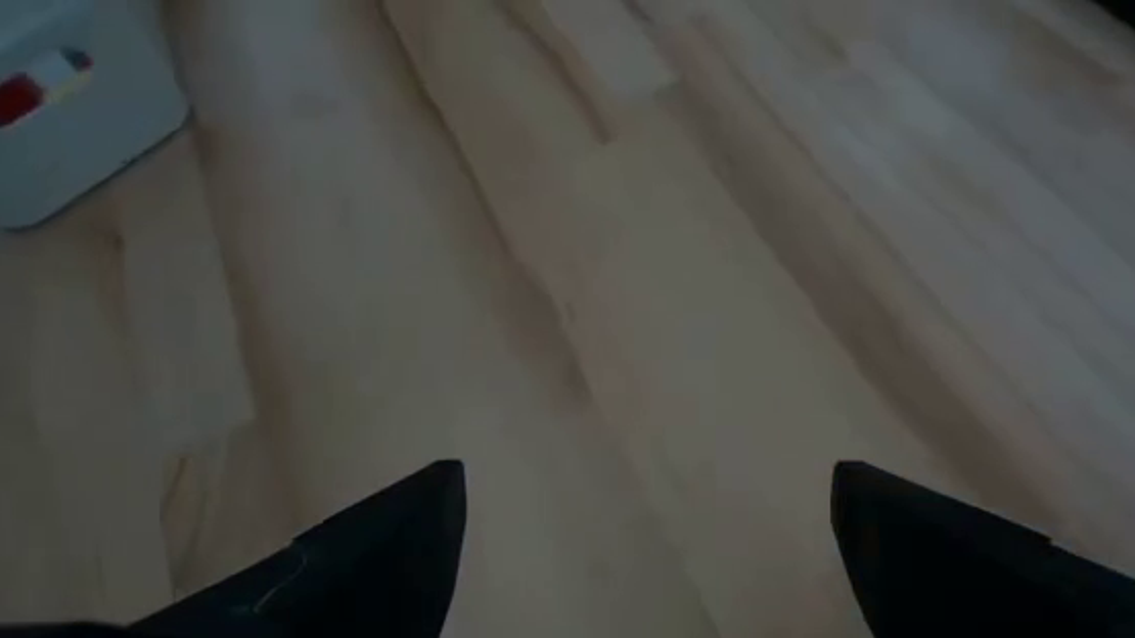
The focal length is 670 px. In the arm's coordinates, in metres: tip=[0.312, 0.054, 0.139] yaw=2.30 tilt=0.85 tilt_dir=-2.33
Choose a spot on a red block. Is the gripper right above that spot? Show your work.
Red block: pixel (11, 101)
Where the gripper would land: (659, 615)
Offset right in the picture ~ -0.298 m
Offset up in the picture ~ 0.226 m
Picture right, in the arm's axes = (cos(yaw), sin(yaw)) = (cos(2.30), sin(2.30)) = (-0.666, 0.746)
Picture up, in the arm's axes = (-sin(yaw), cos(yaw)) = (-0.746, -0.666)
Move = offset right * picture right + offset up * picture up = -0.298 * (-0.666, 0.746) + 0.226 * (-0.746, -0.666) = (0.030, -0.373) m
Target = tip + move = (0.312, 0.054) + (0.030, -0.373) = (0.342, -0.319) m
Distance to move = sqrt(0.030**2 + (-0.373)**2) = 0.374 m
Lined up (within 0.02 m)? 0.374 >= 0.02, so no
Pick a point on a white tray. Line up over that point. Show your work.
White tray: pixel (54, 123)
Where the gripper would land: (659, 615)
Offset right in the picture ~ -0.294 m
Offset up in the picture ~ 0.231 m
Picture right, in the arm's axes = (cos(yaw), sin(yaw)) = (cos(2.30), sin(2.30)) = (-0.666, 0.746)
Picture up, in the arm's axes = (-sin(yaw), cos(yaw)) = (-0.746, -0.666)
Move = offset right * picture right + offset up * picture up = -0.294 * (-0.666, 0.746) + 0.231 * (-0.746, -0.666) = (0.023, -0.373) m
Target = tip + move = (0.312, 0.054) + (0.023, -0.373) = (0.335, -0.319) m
Distance to move = sqrt(0.023**2 + (-0.373)**2) = 0.374 m
Lined up already (within 0.02 m)? 0.374 >= 0.02, so no
